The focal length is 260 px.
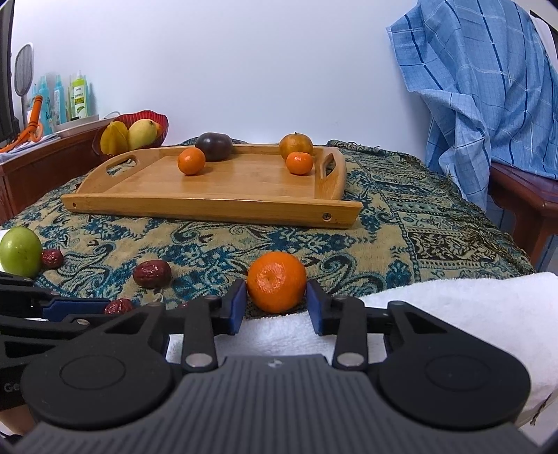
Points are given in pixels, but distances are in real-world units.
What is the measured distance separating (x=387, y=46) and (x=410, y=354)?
0.814m

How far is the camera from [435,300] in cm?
14.2

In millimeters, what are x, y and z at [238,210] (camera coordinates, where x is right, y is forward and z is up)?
(-36, 244, 12)

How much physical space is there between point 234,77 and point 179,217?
60.4 cm

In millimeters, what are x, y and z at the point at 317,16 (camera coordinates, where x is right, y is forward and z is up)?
(118, 568, 595)

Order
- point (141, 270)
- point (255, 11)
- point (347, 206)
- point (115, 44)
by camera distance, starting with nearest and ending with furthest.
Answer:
point (141, 270) → point (347, 206) → point (255, 11) → point (115, 44)

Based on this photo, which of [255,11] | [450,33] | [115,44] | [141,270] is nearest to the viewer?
[141,270]

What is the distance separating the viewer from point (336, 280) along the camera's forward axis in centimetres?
18.4

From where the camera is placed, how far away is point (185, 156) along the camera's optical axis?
13.70 inches

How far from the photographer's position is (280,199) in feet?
0.775

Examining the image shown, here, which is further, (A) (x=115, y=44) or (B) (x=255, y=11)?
(A) (x=115, y=44)

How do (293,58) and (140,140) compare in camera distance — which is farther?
(293,58)

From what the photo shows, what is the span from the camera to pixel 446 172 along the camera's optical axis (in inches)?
20.51

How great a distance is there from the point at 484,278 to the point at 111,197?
0.377m

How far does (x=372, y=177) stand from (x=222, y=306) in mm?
340

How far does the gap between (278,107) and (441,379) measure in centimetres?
76.8

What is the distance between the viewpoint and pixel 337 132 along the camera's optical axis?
2.379 ft

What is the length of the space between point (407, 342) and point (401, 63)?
2.443ft

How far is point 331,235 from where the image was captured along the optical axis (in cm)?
23.7

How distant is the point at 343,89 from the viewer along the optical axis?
2.179 ft

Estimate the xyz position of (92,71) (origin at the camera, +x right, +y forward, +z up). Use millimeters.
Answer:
(-715, 688, 588)

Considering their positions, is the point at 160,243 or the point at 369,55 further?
the point at 369,55

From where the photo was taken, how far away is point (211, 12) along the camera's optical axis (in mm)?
585
